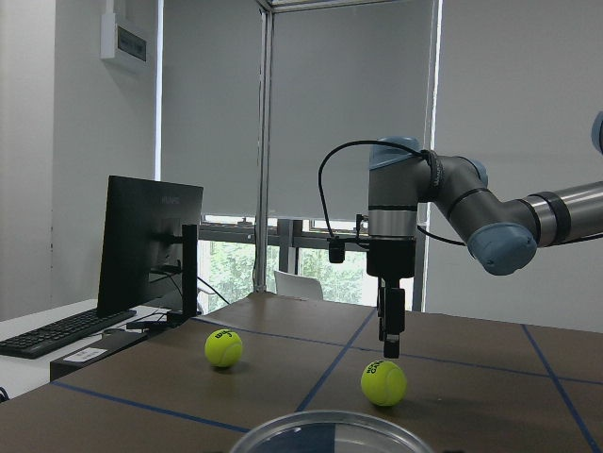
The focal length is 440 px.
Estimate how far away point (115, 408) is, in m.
0.628
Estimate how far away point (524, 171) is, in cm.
216.3
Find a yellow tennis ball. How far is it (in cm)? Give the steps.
Pixel: (383, 377)
Edges: (361, 382), (406, 382)
Span in the image = 406 − 361 = 45 px
Physical span ≈ 6.8 cm
Distance = focal length × physical span / span in the image = 440 × 6.8 / 45 = 66.5 cm
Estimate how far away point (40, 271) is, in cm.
206.1
